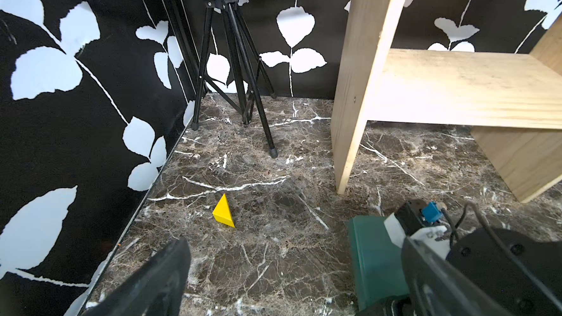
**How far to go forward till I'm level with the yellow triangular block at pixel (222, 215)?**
21.4 cm

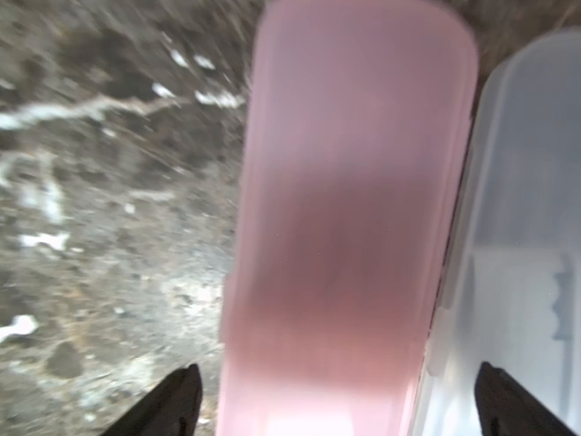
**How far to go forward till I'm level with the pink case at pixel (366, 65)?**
6.3 cm

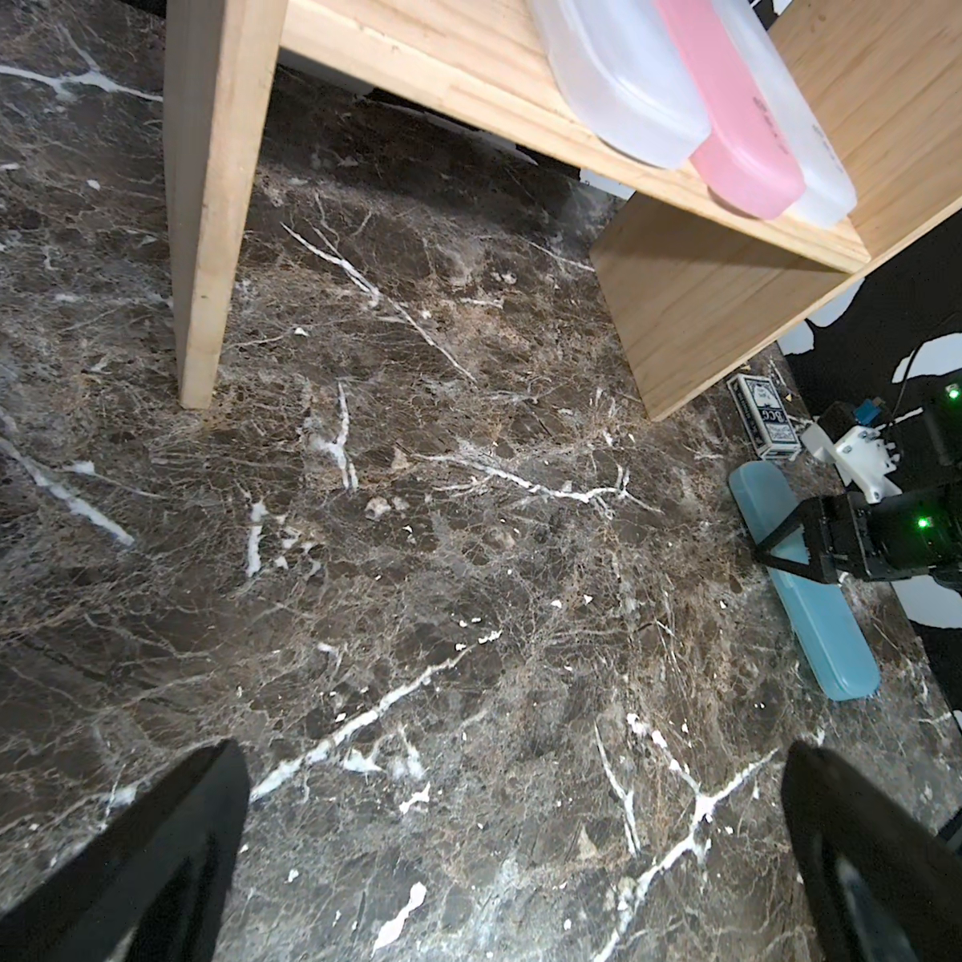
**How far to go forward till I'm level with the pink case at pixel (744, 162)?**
21.8 cm

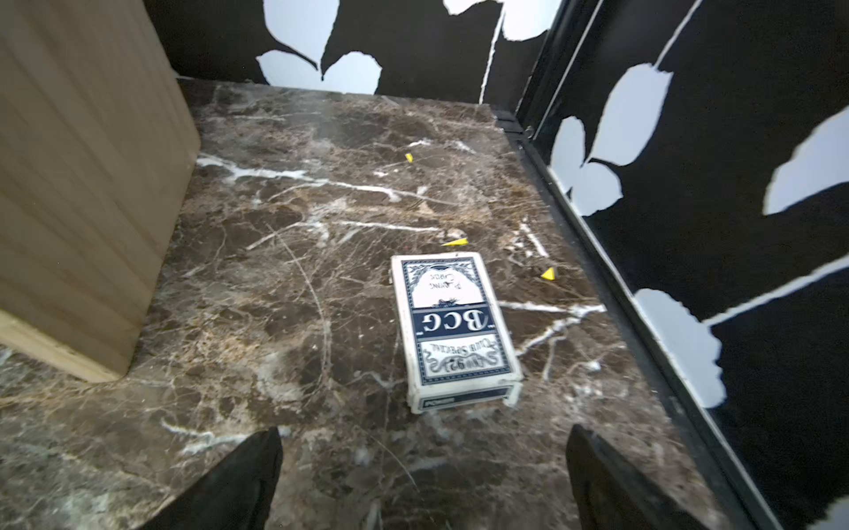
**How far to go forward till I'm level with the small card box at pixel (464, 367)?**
6.7 cm

